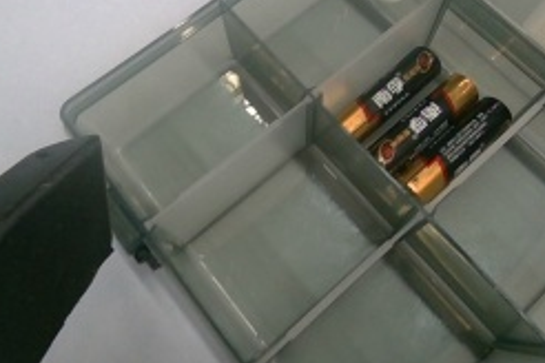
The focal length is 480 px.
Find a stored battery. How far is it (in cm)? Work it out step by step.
Pixel: (437, 113)
Edge pixels: (415, 109), (438, 136)
Size in the image = sqrt((438 - 415)^2 + (136 - 109)^2) = 35 px
Physical size ≈ 1.3 cm
Depth = focal length * physical size / size in the image = 480 * 1.3 / 35 = 17.8 cm
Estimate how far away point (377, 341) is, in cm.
16.2
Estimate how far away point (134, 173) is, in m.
0.186
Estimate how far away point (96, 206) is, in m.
0.087
